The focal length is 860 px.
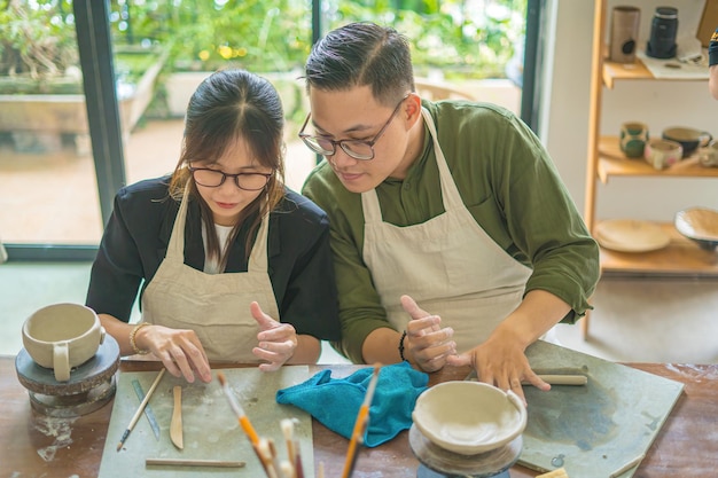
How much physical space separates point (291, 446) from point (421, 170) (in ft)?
3.60

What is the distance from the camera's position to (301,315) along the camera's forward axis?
6.70 ft

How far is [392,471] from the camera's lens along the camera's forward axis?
1.53m

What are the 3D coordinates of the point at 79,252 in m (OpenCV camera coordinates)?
(-1.36, 0.07, 4.16)

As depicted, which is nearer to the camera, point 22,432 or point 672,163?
point 22,432

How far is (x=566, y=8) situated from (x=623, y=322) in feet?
4.35

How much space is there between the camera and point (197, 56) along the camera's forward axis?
4172 millimetres

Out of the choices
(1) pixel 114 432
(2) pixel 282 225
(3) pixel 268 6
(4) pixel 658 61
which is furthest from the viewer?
(3) pixel 268 6

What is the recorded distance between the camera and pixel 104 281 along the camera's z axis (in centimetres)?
205

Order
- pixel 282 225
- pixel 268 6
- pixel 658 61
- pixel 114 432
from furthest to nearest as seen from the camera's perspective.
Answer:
pixel 268 6
pixel 658 61
pixel 282 225
pixel 114 432

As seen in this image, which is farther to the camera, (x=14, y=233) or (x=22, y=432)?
(x=14, y=233)

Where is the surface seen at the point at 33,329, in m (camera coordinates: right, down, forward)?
(-0.65, 0.18, 1.72)

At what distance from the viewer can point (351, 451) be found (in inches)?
48.0

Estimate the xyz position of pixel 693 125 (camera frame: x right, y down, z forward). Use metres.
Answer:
(1.47, -0.50, 3.78)

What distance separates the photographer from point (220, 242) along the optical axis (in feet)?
6.75

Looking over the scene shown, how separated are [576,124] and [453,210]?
1741 mm

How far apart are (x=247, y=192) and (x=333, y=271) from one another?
30cm

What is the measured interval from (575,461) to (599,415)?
154 millimetres

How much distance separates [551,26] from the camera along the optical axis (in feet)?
11.8

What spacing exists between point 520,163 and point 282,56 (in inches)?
90.3

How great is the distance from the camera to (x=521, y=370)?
5.74ft

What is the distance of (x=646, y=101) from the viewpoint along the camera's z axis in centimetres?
375

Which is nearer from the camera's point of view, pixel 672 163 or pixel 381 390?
pixel 381 390
